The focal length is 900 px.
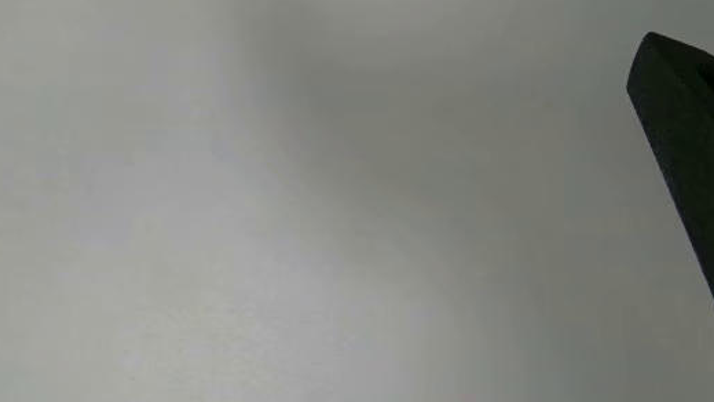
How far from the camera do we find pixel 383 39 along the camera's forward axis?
0.255 meters

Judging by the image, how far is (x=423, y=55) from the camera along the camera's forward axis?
25.5 centimetres

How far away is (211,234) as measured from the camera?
0.258 meters

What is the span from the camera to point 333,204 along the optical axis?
10.11 inches

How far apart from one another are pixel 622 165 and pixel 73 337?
162 mm

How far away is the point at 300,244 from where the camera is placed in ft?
0.844

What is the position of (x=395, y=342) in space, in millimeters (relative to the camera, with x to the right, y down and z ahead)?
(9, 38, 258)

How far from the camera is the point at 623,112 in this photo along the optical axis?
10.03 inches

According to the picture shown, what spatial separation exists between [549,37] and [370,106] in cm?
5.2

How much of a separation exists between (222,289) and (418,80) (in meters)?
0.081

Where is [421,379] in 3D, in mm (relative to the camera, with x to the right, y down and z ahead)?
(16, 48, 258)

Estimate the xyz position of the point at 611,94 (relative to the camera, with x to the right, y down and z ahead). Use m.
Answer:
(0.068, -0.030, 0.255)

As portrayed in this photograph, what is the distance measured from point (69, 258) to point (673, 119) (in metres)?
0.189

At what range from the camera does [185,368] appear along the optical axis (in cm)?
25.9

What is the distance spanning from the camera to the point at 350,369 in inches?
10.16

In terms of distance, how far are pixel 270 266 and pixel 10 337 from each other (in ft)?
0.267

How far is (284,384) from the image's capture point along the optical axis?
25.9cm
